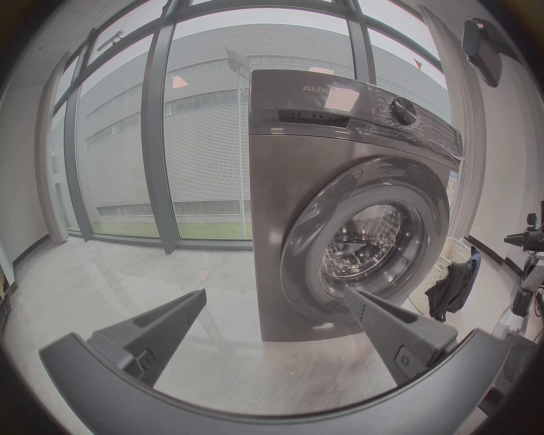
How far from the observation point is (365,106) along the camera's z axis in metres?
0.188

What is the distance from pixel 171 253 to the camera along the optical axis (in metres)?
1.029

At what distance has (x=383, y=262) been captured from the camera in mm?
405

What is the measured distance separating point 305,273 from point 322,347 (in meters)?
0.462

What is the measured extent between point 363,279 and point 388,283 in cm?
8.1

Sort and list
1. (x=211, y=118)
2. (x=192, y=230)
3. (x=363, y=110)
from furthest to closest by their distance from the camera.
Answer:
1. (x=192, y=230)
2. (x=211, y=118)
3. (x=363, y=110)

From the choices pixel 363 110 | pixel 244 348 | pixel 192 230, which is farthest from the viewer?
pixel 192 230

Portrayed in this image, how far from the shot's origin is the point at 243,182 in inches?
38.85

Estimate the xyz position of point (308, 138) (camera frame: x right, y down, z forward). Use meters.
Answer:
(0.060, -0.130, 0.219)

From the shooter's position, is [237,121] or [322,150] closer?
[322,150]

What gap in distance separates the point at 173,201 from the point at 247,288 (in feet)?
2.835

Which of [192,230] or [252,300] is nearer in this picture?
[252,300]

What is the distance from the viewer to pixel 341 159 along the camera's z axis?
0.230 metres

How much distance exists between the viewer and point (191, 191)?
100.3 cm

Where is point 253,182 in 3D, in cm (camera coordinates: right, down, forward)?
(-3.2, -6.2, 25.5)

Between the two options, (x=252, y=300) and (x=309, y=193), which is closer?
(x=309, y=193)

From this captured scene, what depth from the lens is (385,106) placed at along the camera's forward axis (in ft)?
0.606

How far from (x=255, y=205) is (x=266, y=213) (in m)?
0.027

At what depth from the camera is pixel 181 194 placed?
1011 mm

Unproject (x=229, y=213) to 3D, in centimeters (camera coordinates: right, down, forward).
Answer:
(-31.1, -2.7, 107.3)

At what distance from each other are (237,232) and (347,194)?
99.8 cm

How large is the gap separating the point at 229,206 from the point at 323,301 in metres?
0.888

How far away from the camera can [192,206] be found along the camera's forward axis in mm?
1047
